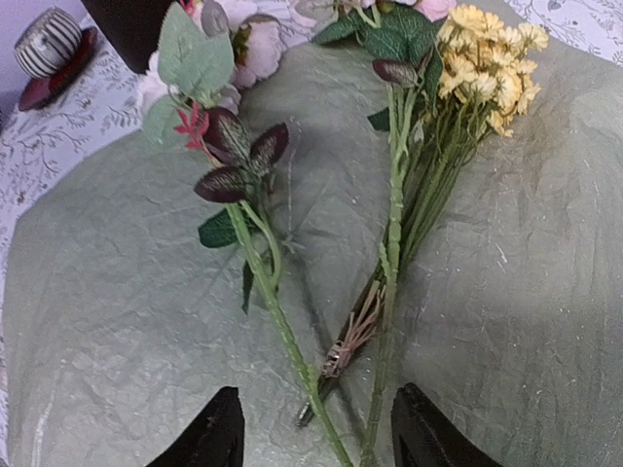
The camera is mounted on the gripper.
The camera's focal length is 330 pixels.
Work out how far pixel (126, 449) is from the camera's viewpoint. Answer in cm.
Roughly 14.8 centimetres.
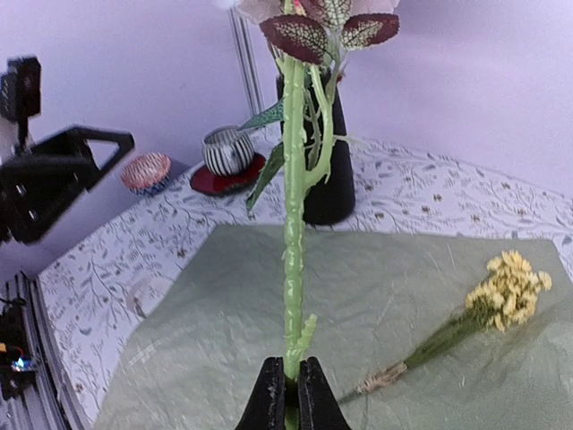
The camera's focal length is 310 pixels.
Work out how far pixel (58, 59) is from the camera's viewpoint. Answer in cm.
Roughly 41.9 centimetres.
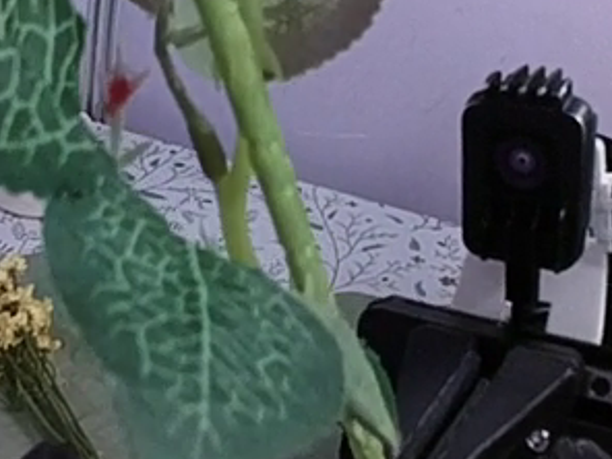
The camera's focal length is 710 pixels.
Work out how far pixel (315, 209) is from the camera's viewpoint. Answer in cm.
Roughly 77.4 centimetres.
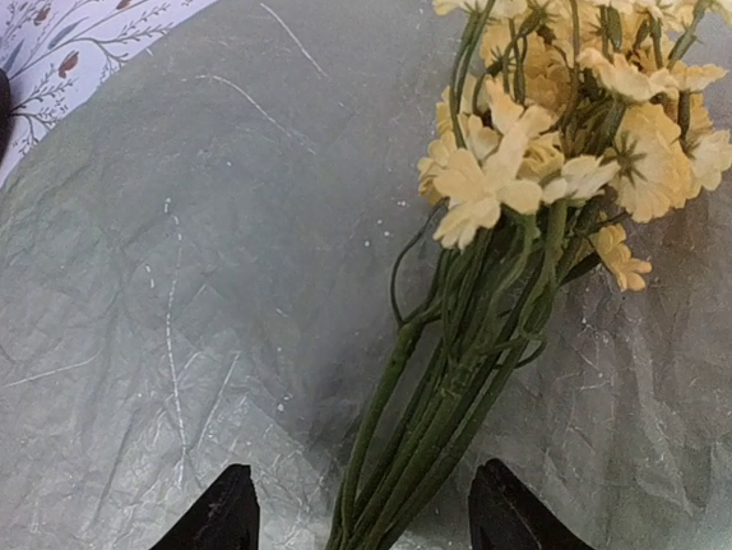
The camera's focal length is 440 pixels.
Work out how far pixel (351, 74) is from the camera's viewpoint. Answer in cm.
Roughly 12.6 centimetres.
